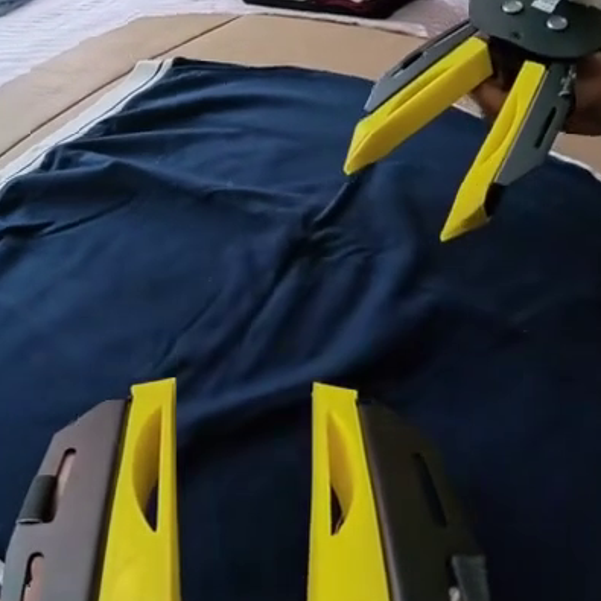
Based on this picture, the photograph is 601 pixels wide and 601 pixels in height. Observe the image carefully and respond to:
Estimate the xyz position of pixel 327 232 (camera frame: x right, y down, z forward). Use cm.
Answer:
(2.6, -6.3, 39.4)

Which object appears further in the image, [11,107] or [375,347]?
[11,107]

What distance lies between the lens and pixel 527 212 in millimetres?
449

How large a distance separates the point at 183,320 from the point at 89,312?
0.086 meters

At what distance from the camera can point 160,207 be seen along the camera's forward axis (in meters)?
0.413

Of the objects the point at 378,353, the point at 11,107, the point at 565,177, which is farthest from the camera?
the point at 11,107

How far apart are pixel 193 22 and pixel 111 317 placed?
3.204 feet

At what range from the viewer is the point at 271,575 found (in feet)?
0.691

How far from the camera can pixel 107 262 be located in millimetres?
371

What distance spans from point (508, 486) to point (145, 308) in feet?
0.999

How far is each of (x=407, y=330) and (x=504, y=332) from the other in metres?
0.086

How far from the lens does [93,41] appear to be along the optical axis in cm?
92.1

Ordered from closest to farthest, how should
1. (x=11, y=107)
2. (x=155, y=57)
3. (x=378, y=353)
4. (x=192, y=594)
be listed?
(x=192, y=594)
(x=378, y=353)
(x=11, y=107)
(x=155, y=57)

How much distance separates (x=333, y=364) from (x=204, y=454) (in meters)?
0.111

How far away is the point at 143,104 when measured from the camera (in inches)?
22.78

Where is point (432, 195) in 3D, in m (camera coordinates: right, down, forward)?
(0.141, -0.113, 0.449)

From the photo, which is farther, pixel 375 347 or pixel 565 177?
pixel 565 177

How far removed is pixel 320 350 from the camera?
1.025 ft

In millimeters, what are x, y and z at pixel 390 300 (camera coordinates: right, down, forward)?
(72, -1, 346)

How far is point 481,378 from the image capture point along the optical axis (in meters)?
0.309

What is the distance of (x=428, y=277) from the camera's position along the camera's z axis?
1.204ft

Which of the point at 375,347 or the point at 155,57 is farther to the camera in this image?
the point at 155,57

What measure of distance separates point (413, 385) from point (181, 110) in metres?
0.484
